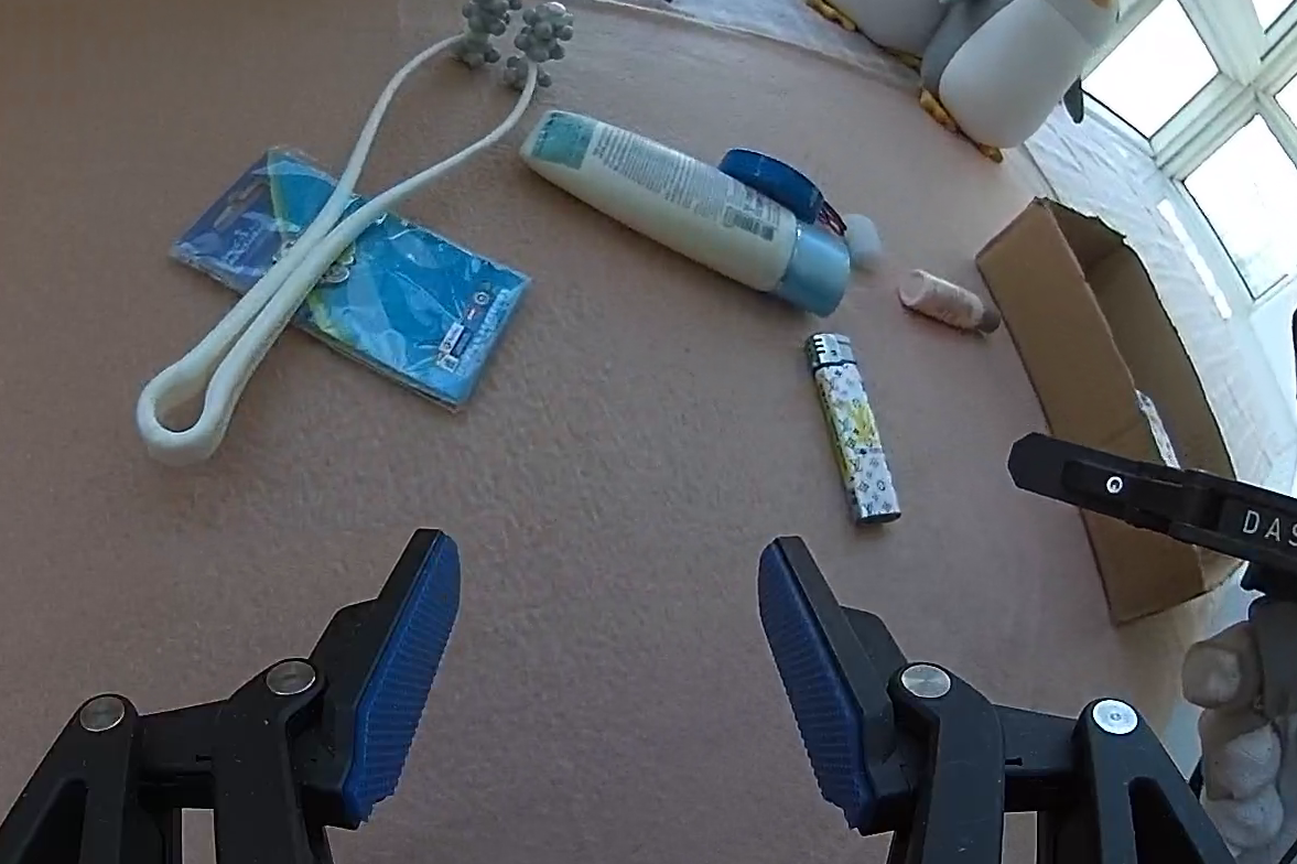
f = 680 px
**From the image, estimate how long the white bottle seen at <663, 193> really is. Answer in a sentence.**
Based on the photo, the length of the white bottle seen at <663, 193> is estimated at 14.3 centimetres.

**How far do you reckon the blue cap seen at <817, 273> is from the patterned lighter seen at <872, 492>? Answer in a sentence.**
The direct distance between the blue cap seen at <817, 273> and the patterned lighter seen at <872, 492> works out to 9.1 centimetres.

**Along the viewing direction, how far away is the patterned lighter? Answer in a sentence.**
The distance between the lens and the patterned lighter is 24.3 centimetres.

